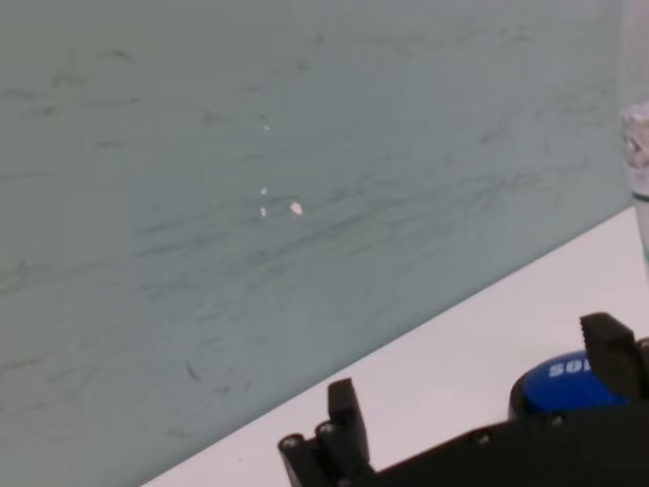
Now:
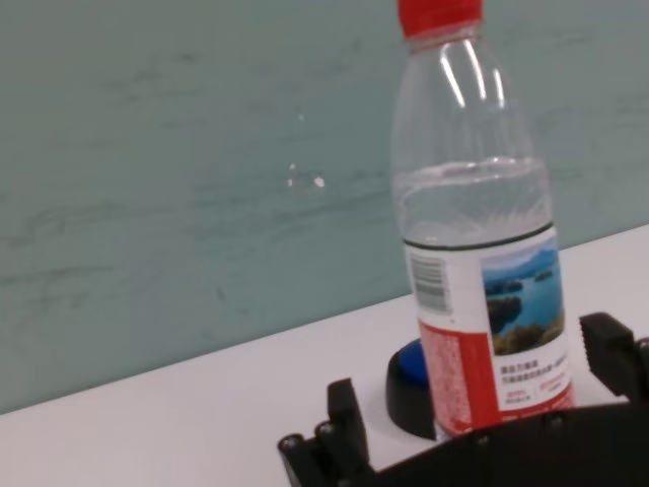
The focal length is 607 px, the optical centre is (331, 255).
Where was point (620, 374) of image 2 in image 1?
on the gripper
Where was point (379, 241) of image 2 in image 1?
[369, 273]
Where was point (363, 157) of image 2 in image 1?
[340, 174]
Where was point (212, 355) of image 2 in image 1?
[196, 458]
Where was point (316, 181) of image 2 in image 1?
[293, 207]
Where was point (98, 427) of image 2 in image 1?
out of view
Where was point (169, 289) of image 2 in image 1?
[126, 376]
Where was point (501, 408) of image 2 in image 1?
out of view
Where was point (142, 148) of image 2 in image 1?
[69, 181]
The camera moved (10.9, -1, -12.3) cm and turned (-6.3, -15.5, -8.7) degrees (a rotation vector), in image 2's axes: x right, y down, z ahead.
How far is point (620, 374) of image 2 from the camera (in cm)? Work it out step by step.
In image 1: it moves with the camera, so can't triangulate
Estimated depth ≈ 18.1 cm
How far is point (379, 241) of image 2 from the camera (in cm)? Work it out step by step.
In image 1: (369, 273)
Lens distortion: small
Without the rotation = (369, 273) rotated by (6.3, 15.5, 8.7) degrees = (543, 224)
Disparity in x = 543 - 379 = 164 px
Pixels from centre = 543 - 331 = 212 px
Depth = (focal length · move right - pixels from centre · move ahead) / disparity = (607 · 10.9 - 212 · (-12.3)) / 164 = (6616.3 - (-2607.6)) / 164 = 9223.9 / 164 = 56.2 cm
